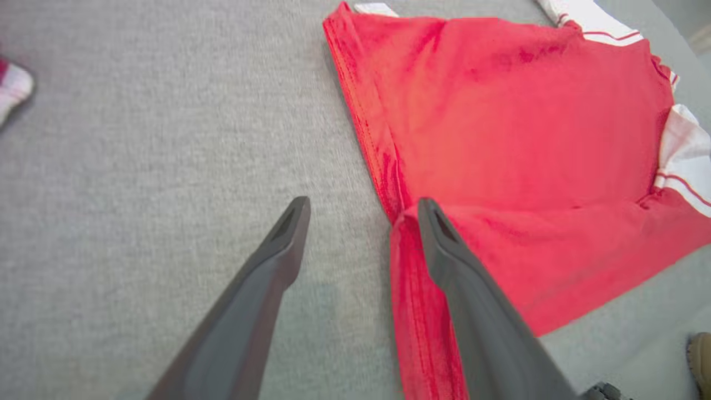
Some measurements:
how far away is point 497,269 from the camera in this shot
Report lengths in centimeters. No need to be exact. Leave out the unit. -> 16
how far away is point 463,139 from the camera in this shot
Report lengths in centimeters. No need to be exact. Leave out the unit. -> 19
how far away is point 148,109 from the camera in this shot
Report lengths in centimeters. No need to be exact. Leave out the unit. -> 14
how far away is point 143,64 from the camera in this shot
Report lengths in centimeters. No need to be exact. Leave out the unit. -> 15
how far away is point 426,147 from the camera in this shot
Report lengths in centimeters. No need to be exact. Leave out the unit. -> 18
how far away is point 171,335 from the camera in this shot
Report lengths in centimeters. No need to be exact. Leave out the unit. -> 12
